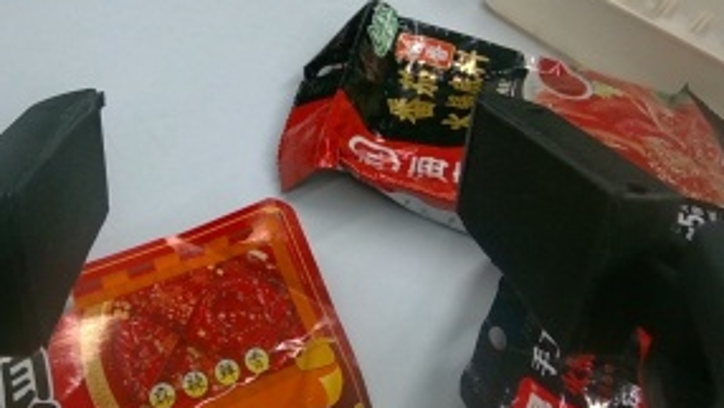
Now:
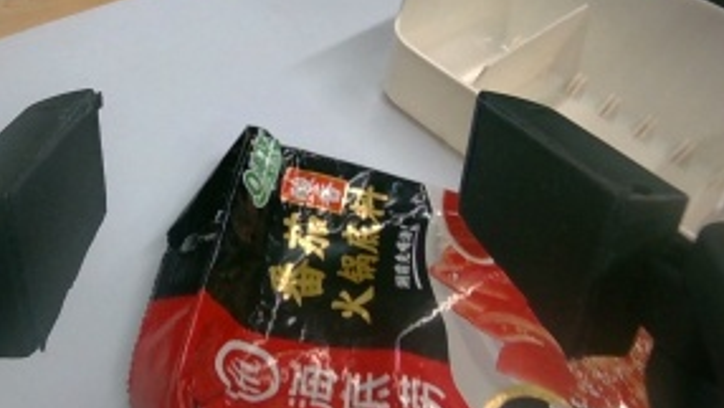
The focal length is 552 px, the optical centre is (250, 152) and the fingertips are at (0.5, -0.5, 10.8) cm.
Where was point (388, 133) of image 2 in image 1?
[486, 30]
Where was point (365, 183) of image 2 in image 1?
[469, 48]
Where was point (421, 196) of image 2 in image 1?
[519, 59]
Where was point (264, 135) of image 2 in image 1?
[384, 6]
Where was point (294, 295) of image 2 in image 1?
[409, 117]
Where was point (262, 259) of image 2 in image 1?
[381, 92]
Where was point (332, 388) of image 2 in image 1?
[443, 171]
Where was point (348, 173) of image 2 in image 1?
[455, 40]
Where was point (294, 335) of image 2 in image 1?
[411, 138]
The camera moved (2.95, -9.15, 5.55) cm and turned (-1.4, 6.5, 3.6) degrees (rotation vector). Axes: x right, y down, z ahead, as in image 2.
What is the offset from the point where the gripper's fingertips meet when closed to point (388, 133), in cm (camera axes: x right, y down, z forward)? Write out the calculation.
In image 1: (486, 30)
Lens distortion: small
With the camera's turn undone = (486, 30) rotated by (1.4, -6.5, -3.6) degrees = (408, 9)
Shift in y = 9 - 133 = -124 px
Pixels from centre = 9 - 152 = -143 px
Depth = (focal length * move down - pixels from centre * move ahead) / shift = (552 * (-9.15) - (-143) * 5.55) / (-124) = (-5050.8 - (-793.65)) / (-124) = -4257.15 / (-124) = 34.3 cm
Right of the camera = (x - centre x) * depth / focal length = (388 - 250) * 34.3 / 552 = 8.6 cm
Down from the camera = (y - centre y) * depth / focal length = (133 - 152) * 34.3 / 552 = -1.2 cm
Offset = (right, down, depth) - fingertips = (8.6, -1.2, 34.3) - (0.5, -0.5, 10.8) = (8.1, -0.7, 23.5) cm
Would closing now pinch that exact spot? no
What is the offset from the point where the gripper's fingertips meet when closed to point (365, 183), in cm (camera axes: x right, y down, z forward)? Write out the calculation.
In image 1: (469, 48)
Lens distortion: small
With the camera's turn undone = (469, 48) rotated by (1.4, -6.5, -3.6) degrees = (393, 27)
Shift in y = 27 - 183 = -156 px
Pixels from centre = 27 - 152 = -125 px
Depth = (focal length * move down - pixels from centre * move ahead) / shift = (552 * (-9.15) - (-125) * 5.55) / (-156) = (-5050.8 - (-693.75)) / (-156) = -4357.05 / (-156) = 27.9 cm
Right of the camera = (x - centre x) * depth / focal length = (365 - 250) * 27.9 / 552 = 5.8 cm
Down from the camera = (y - centre y) * depth / focal length = (183 - 152) * 27.9 / 552 = 1.6 cm
Offset = (right, down, depth) - fingertips = (5.8, 1.6, 27.9) - (0.5, -0.5, 10.8) = (5.3, 2.1, 17.1) cm
Would closing now pinch that exact spot? no
